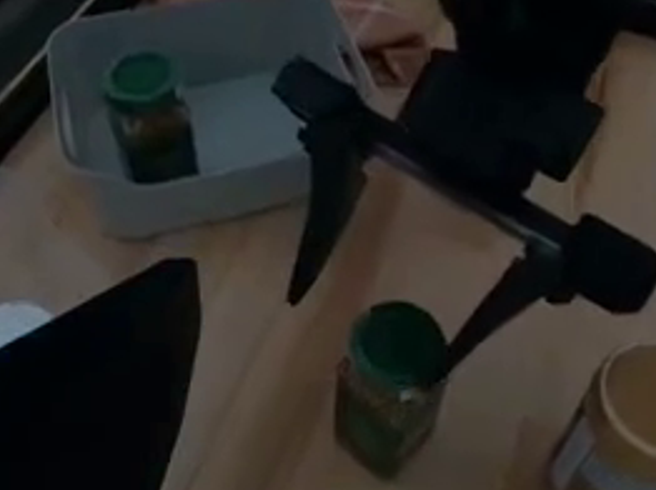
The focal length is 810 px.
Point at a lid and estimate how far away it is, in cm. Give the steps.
Position in the image: (396, 341)
Opposite edges: (353, 327), (443, 360)
Span in pixels = sqrt((443 - 353)^2 + (360 - 327)^2) = 96 px
Real span ≈ 4.4 cm
Depth = focal length * real span / span in pixels = 810 * 4.4 / 96 = 37.1 cm
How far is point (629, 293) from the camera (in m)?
0.326
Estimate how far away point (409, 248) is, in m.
0.538
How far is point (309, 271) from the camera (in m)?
0.366
